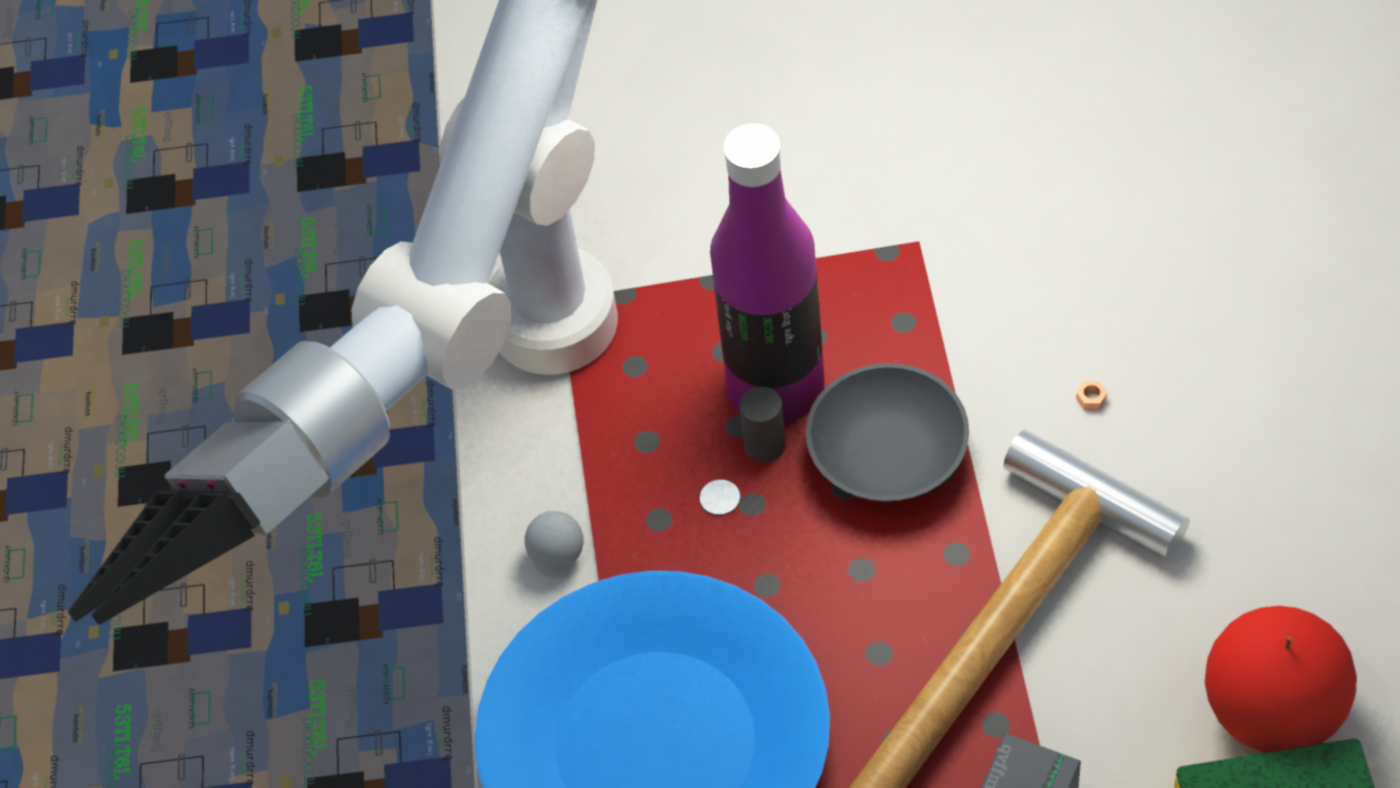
How far does the camera sit from the coin @ <719, 497> in feet?

around 5.2 ft

Tell me the distance from the viewpoint to the ball @ <553, 540>. In feet, please.

around 5.0 ft

Give me the direct distance from the bottle @ <766, 280> to the bowl @ <887, 432>. In feet, please.

around 0.5 ft

How far into the scene is the bottle @ <766, 280>, counting from the camera in feet?

around 4.9 ft

what depth is the bowl @ <887, 432> at
In feet, please.

around 5.2 ft

what is the distance from camera to point <146, 300> minus the distance to point <793, 178>
In feet, please.

around 3.6 ft

Not the pixel distance, the real one: how far is the ball @ <553, 540> from the coin @ <719, 497> in feet?

around 0.4 ft

